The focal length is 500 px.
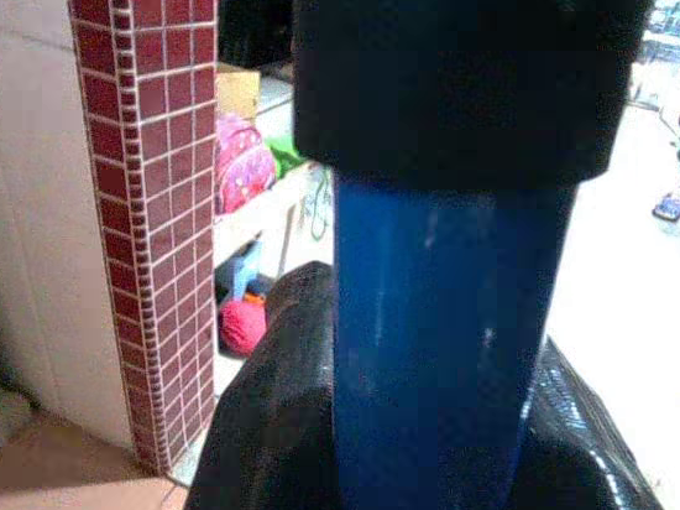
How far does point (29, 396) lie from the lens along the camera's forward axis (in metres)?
1.035

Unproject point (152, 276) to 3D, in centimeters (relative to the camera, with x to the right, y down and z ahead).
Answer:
(-26.6, 3.1, 72.5)

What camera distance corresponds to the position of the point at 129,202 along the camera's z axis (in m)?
0.653

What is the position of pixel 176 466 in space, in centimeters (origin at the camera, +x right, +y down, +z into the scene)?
(-31.1, 40.0, 96.0)

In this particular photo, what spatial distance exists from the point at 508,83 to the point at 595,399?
43 millimetres

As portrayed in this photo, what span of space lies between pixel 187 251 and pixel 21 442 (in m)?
0.551

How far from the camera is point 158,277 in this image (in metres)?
0.738

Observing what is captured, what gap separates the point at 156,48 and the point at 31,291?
503 millimetres

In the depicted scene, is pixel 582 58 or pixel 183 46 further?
pixel 183 46

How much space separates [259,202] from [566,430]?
1025 millimetres

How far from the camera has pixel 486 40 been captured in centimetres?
4.9

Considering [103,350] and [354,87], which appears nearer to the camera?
[354,87]

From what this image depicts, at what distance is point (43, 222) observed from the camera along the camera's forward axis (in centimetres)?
76.5

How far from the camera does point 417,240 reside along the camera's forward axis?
0.181 ft

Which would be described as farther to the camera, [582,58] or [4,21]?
[4,21]

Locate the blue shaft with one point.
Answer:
(439, 344)

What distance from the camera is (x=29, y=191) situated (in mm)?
748

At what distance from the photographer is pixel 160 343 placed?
0.794 metres
